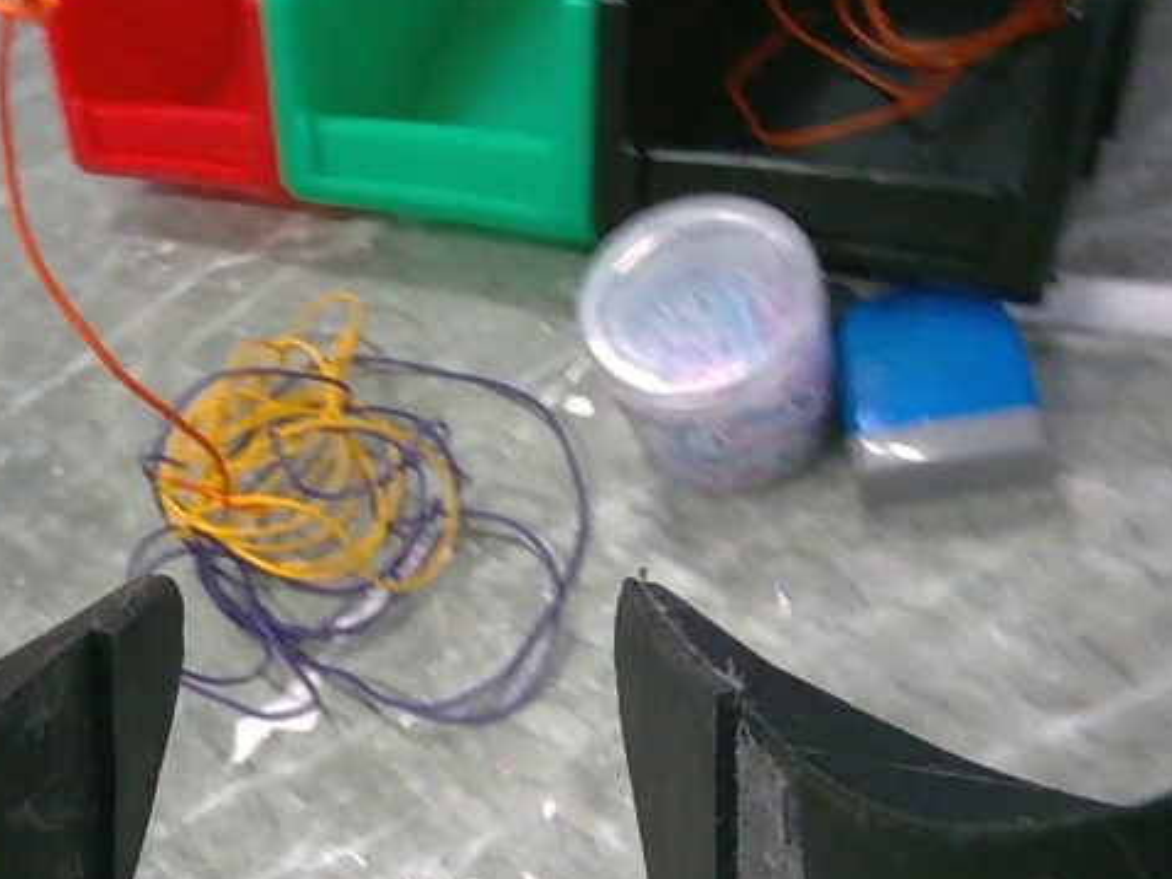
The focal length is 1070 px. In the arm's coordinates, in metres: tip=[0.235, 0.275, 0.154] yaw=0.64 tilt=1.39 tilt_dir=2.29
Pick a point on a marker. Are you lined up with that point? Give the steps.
Marker: pixel (1148, 310)
Spot straight below the gripper: (653, 806)
Gap right in the image ~ 0.135 m
Gap up in the image ~ 0.104 m
Image right, in the arm's axes = (cos(yaw), sin(yaw)) = (cos(0.64), sin(0.64)) = (0.802, 0.597)
Image up, in the arm's axes = (-sin(yaw), cos(yaw)) = (-0.597, 0.802)
Move = gap right * image right + gap up * image up = 0.135 * (0.802, 0.597) + 0.104 * (-0.597, 0.802) = (0.046, 0.164) m
New position = tip + move = (0.235, 0.275) + (0.046, 0.164) = (0.281, 0.439) m
Length of the move = sqrt(0.046**2 + 0.164**2) = 0.170 m
Lined up (within 0.02 m)? 0.170 >= 0.02, so no
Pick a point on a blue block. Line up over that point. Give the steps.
Blue block: pixel (934, 384)
Spot straight below the gripper: (653, 806)
Gap right in the image ~ 0.084 m
Gap up in the image ~ 0.088 m
Image right, in the arm's axes = (cos(yaw), sin(yaw)) = (cos(0.64), sin(0.64)) = (0.802, 0.597)
Image up, in the arm's axes = (-sin(yaw), cos(yaw)) = (-0.597, 0.802)
Move = gap right * image right + gap up * image up = 0.084 * (0.802, 0.597) + 0.088 * (-0.597, 0.802) = (0.015, 0.121) m
New position = tip + move = (0.235, 0.275) + (0.015, 0.121) = (0.250, 0.396) m
Length of the move = sqrt(0.015**2 + 0.121**2) = 0.122 m
Lined up already (within 0.02 m)? 0.122 >= 0.02, so no
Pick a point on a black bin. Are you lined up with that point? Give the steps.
Black bin: pixel (949, 136)
Spot straight below the gripper: (653, 806)
Gap right in the image ~ 0.106 m
Gap up in the image ~ 0.177 m
Image right, in the arm's axes = (cos(yaw), sin(yaw)) = (cos(0.64), sin(0.64)) = (0.802, 0.597)
Image up, in the arm's axes = (-sin(yaw), cos(yaw)) = (-0.597, 0.802)
Move = gap right * image right + gap up * image up = 0.106 * (0.802, 0.597) + 0.177 * (-0.597, 0.802) = (-0.021, 0.205) m
New position = tip + move = (0.235, 0.275) + (-0.021, 0.205) = (0.214, 0.480) m
Length of the move = sqrt((-0.021)**2 + 0.205**2) = 0.206 m
Lined up (within 0.02 m)? 0.206 >= 0.02, so no
